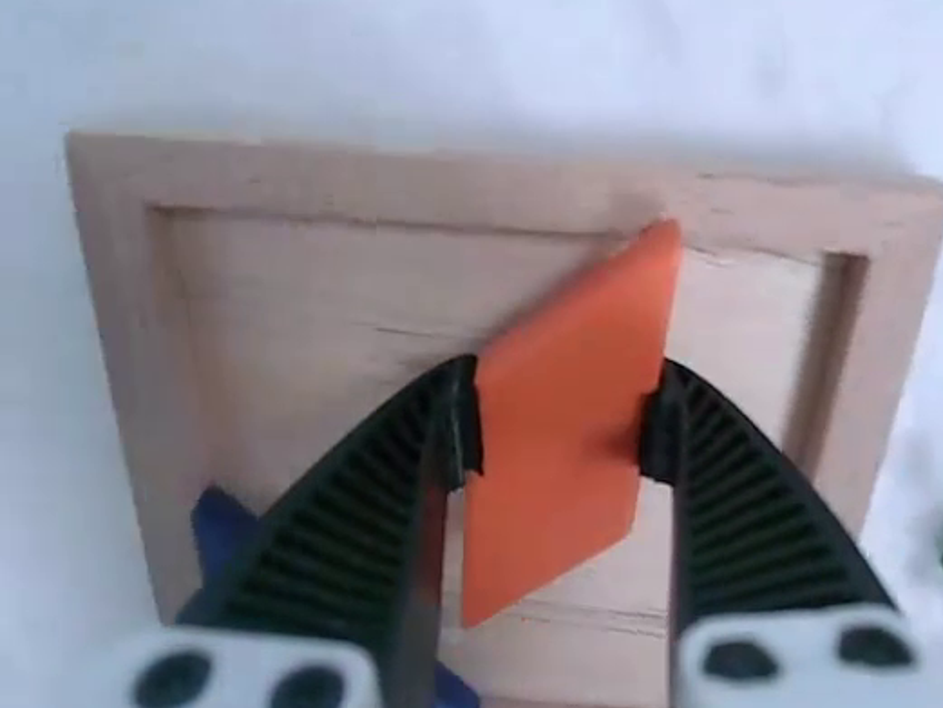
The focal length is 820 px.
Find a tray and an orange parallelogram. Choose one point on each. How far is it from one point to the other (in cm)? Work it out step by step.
Tray: at (509, 163), depth ~ 12.5 cm
Orange parallelogram: at (571, 408), depth ~ 12.7 cm
Offset in the image plane ~ 3.9 cm
Depth offset = 12.7 - 12.5 = 0.2 cm
Total distance = sqrt(offset in the image plane**2 + depth offset**2) = sqrt(3.9**2 + 0.2**2) = 3.9 cm
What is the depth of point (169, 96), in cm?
13.5
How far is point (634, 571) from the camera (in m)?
0.159
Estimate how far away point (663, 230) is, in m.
0.123
